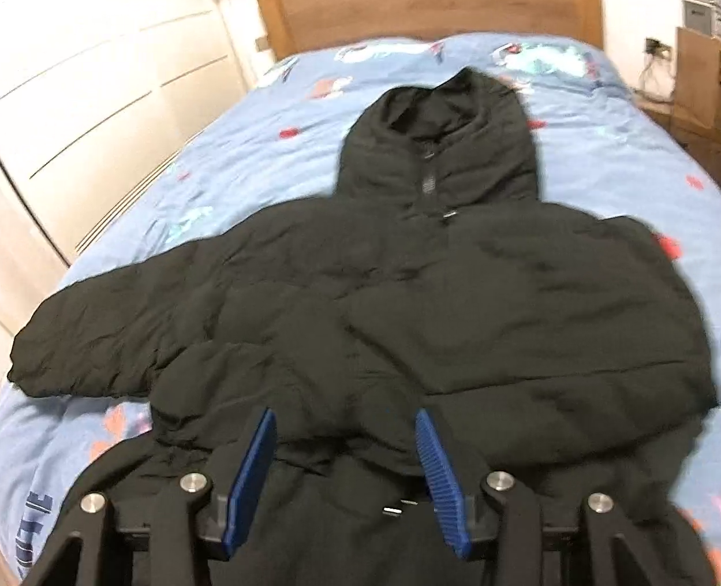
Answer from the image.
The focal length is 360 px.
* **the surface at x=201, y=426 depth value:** 0.23 m
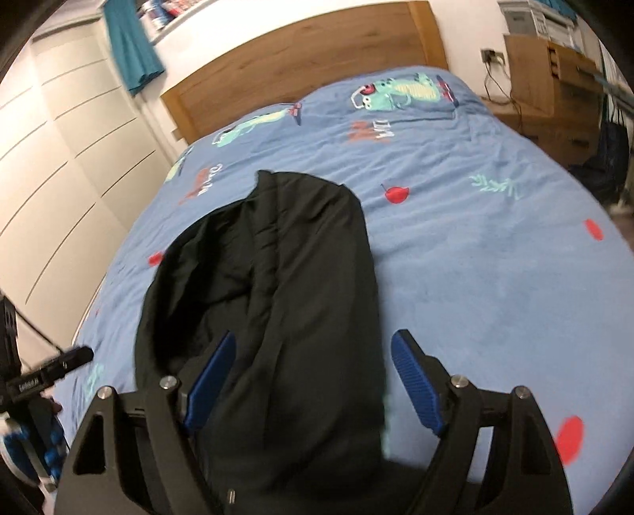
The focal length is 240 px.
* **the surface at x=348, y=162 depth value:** 0.47 m
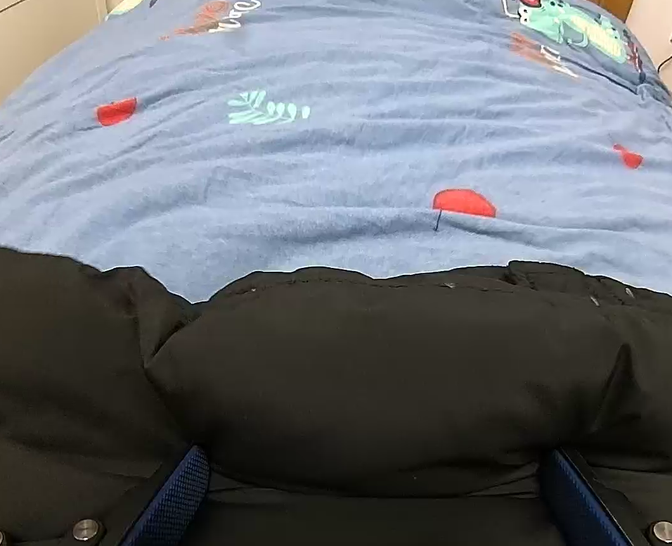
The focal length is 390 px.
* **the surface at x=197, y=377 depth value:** 0.10 m
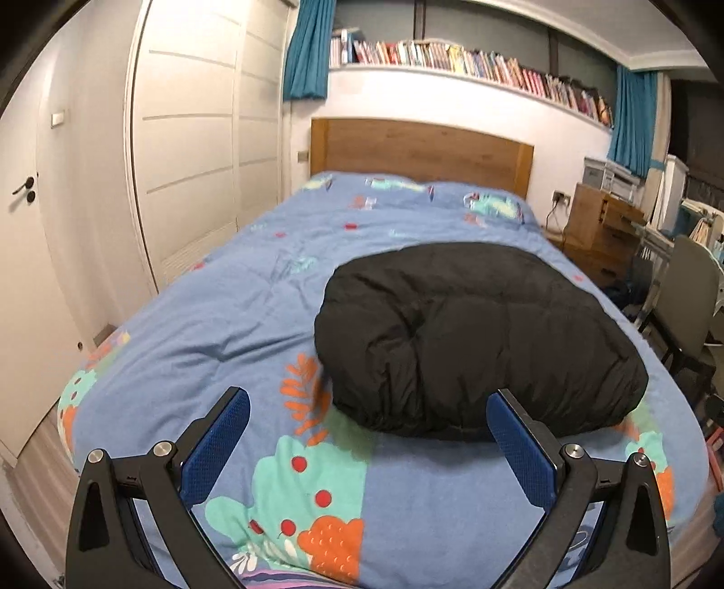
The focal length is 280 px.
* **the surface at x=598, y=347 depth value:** 0.30 m
